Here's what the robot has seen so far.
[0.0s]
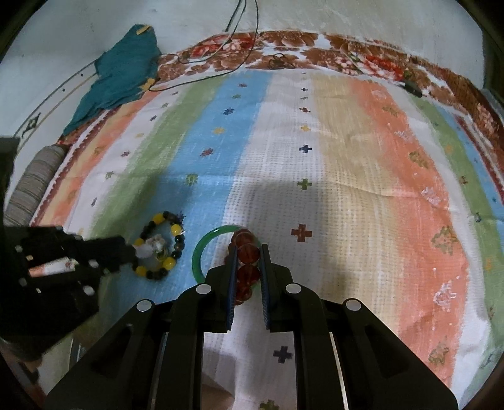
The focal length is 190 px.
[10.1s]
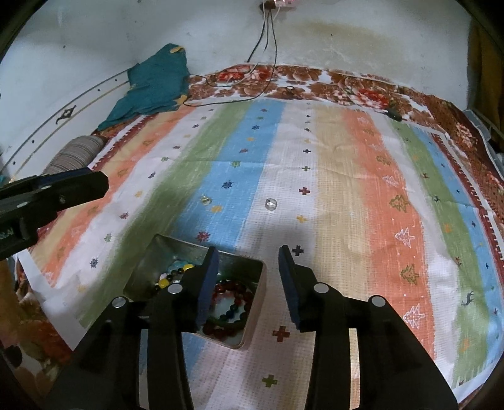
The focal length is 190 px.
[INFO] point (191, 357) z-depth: 16.3cm
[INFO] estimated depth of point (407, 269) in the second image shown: 21.0cm
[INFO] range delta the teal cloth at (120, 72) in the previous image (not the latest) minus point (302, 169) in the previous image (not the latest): 27.9cm
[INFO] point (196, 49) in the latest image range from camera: 79.0cm
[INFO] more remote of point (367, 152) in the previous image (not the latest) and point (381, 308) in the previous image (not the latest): Point (367, 152) in the previous image (not the latest)
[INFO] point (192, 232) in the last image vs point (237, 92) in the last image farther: Point (237, 92) in the last image
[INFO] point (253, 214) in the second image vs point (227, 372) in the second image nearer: Point (227, 372) in the second image
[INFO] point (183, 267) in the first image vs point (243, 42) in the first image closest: Point (183, 267) in the first image
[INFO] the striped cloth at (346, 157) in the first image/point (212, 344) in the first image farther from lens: The striped cloth at (346, 157) in the first image
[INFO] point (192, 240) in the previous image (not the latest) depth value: 20.0cm
